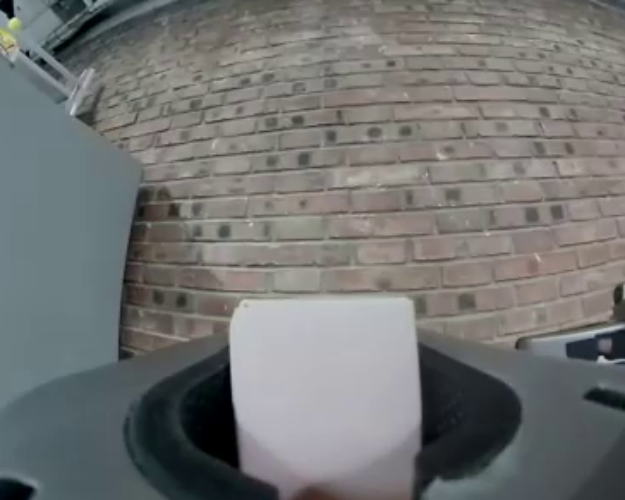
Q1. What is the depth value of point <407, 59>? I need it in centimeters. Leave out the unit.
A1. 59.8

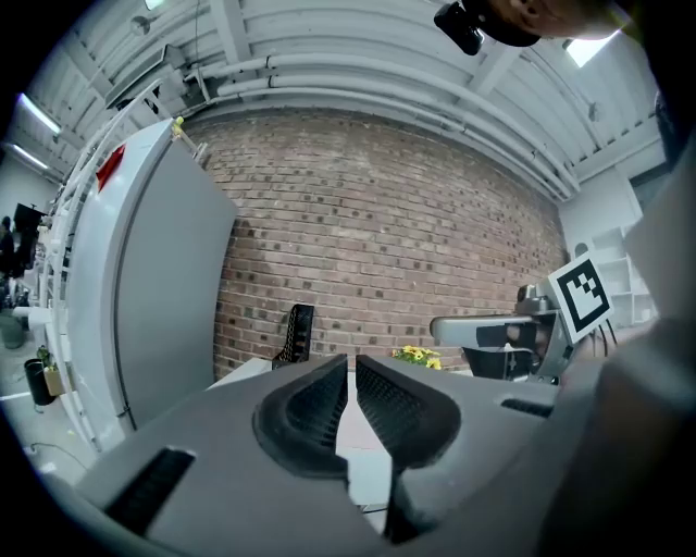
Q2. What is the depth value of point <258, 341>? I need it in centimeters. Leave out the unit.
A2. 72.3

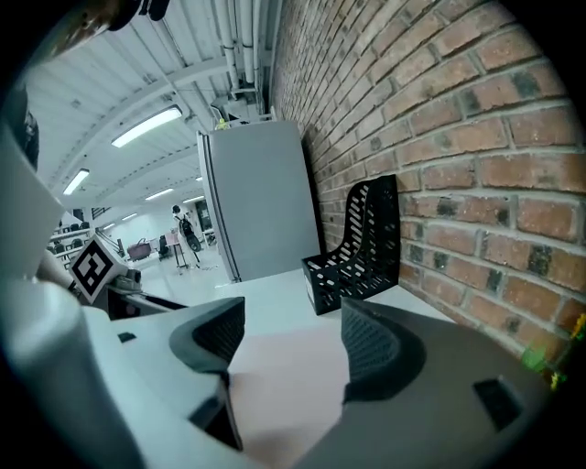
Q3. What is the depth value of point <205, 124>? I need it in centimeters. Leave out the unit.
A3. 185.0

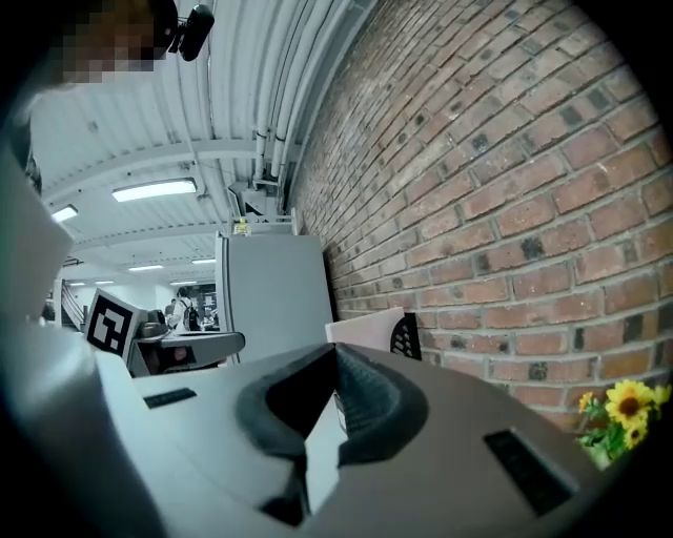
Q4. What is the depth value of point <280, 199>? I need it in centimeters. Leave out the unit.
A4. 189.9

